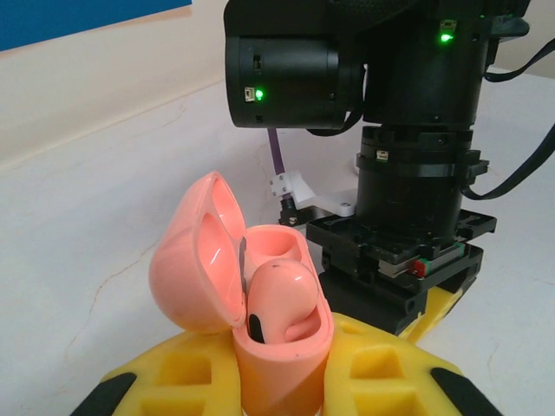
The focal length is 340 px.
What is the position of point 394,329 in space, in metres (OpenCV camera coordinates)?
(0.058, 0.062, 0.171)

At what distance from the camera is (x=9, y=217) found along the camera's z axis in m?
0.381

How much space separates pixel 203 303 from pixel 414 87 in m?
0.141

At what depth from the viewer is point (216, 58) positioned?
25.71 inches

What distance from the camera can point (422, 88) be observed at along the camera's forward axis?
0.511ft

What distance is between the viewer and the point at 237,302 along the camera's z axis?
7.2 centimetres

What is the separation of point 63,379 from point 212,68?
1.873ft

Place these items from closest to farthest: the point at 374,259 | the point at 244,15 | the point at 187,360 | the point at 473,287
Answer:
the point at 187,360, the point at 244,15, the point at 374,259, the point at 473,287

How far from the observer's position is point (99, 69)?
51.7cm

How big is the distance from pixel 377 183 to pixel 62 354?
0.852 ft

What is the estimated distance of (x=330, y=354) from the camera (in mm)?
69

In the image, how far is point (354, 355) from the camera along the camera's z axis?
6.8 cm

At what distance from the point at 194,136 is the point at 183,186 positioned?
0.384ft

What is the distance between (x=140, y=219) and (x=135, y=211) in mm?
18

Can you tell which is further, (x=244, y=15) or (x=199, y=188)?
(x=244, y=15)

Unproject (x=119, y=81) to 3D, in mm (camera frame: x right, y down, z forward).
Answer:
(-257, -201, 546)

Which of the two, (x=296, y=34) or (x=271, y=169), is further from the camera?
(x=271, y=169)

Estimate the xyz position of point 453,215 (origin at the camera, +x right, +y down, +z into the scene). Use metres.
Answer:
(0.092, 0.005, 0.177)

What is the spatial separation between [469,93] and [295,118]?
8.2 cm

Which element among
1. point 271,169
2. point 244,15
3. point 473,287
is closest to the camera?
point 244,15

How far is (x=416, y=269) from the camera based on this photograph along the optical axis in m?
0.166

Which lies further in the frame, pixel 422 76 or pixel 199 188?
pixel 422 76

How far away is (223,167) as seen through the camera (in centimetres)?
42.6
